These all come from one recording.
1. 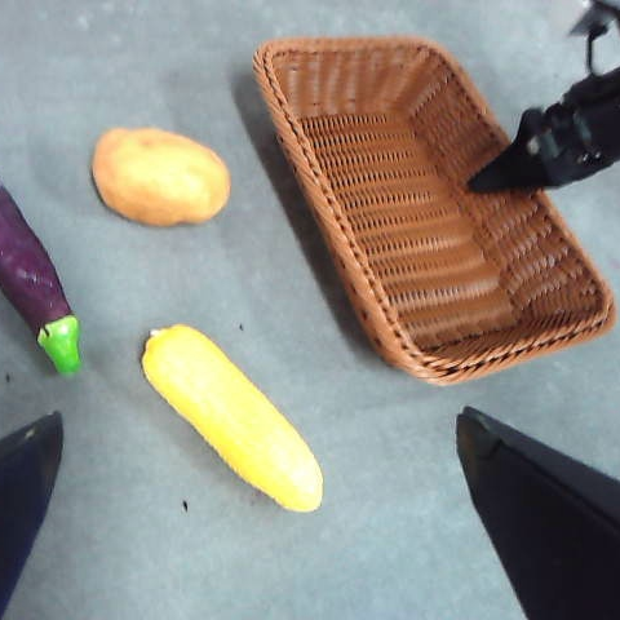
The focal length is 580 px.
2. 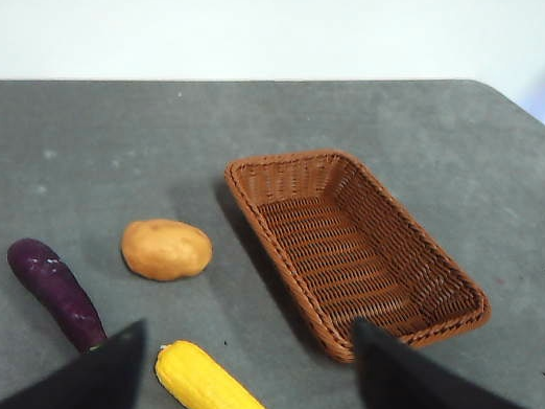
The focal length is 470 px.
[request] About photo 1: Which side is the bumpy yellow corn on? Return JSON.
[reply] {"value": "left"}
